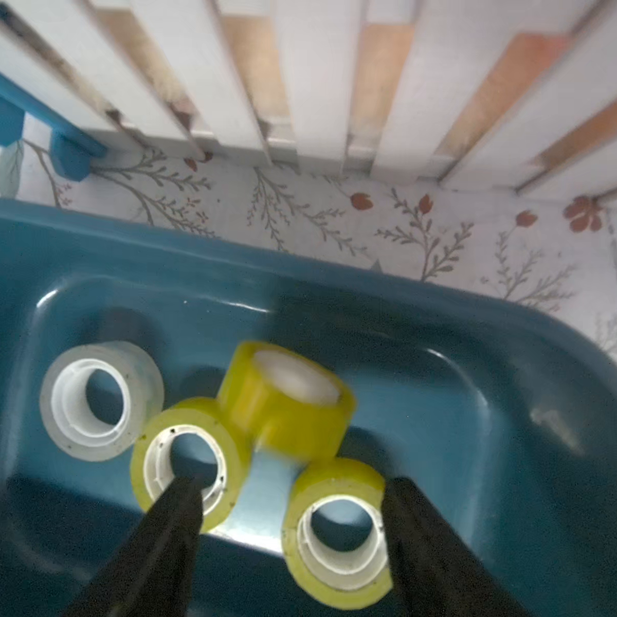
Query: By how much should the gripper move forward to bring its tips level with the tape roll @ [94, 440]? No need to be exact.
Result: 0.04m
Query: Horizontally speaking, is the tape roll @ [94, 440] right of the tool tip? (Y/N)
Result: N
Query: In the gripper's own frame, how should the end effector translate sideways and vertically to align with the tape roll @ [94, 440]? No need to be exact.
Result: 0.08m to the left; 0.03m down
